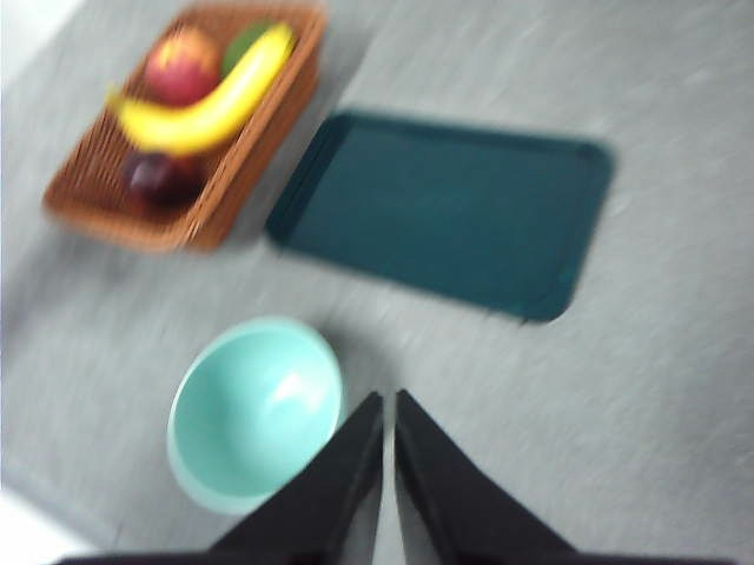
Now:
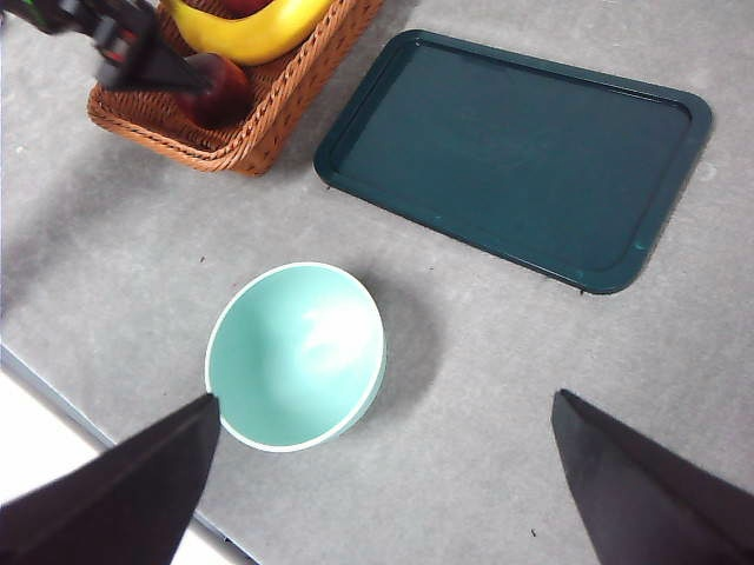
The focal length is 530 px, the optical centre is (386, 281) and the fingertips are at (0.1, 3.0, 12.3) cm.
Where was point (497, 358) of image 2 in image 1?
[452, 395]
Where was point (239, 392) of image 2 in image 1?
[205, 456]
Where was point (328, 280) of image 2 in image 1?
[285, 340]
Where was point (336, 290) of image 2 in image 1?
[293, 348]
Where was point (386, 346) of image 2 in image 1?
[345, 396]
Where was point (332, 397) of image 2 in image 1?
[298, 451]
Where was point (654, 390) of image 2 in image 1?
[599, 406]
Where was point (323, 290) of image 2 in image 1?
[281, 349]
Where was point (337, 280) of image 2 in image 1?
[294, 339]
